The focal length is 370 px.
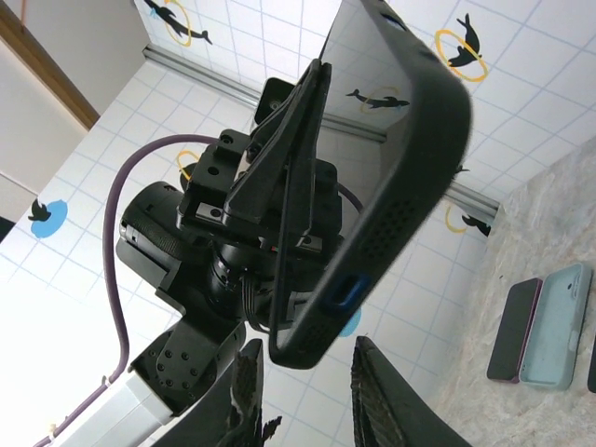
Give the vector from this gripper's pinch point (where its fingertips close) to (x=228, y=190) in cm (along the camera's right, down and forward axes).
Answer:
(-4.1, -5.2, 9.8)

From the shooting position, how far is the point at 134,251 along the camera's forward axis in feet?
0.91

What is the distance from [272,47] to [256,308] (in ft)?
2.10

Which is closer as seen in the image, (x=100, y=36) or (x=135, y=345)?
(x=135, y=345)

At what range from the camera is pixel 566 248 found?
1.587 feet

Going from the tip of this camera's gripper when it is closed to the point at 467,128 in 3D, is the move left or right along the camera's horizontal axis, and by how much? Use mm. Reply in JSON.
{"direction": "right", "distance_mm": 21}

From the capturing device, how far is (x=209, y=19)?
2.471ft

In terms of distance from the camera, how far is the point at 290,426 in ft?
2.31

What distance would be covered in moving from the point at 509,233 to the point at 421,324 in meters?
0.26

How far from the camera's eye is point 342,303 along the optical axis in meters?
0.07

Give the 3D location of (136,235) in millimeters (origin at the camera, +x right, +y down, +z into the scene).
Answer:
(-122, 8, 269)

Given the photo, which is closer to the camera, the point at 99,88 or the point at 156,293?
the point at 156,293

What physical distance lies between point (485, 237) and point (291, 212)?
790 millimetres

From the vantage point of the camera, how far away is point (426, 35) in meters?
0.56

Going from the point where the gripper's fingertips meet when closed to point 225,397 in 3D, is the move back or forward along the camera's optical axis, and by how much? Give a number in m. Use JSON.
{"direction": "back", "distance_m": 0.030}

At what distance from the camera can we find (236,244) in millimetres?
208

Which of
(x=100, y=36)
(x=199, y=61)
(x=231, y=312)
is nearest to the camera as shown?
(x=231, y=312)

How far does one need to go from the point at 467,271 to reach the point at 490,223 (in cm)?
13.3

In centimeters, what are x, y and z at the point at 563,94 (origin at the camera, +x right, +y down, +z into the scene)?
(38.9, -19.2, 53.5)

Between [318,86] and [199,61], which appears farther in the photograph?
[199,61]

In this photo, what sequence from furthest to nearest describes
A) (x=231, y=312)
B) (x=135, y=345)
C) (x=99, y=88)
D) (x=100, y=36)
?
(x=99, y=88) > (x=100, y=36) > (x=135, y=345) > (x=231, y=312)

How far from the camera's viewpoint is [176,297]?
279 millimetres

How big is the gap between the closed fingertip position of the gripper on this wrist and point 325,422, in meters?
0.71

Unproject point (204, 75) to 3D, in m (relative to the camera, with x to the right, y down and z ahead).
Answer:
(-0.244, -0.372, 0.911)

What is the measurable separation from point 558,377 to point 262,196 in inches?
15.85

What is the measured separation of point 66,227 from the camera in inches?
31.79

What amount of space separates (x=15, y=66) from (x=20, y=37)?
14.1 cm
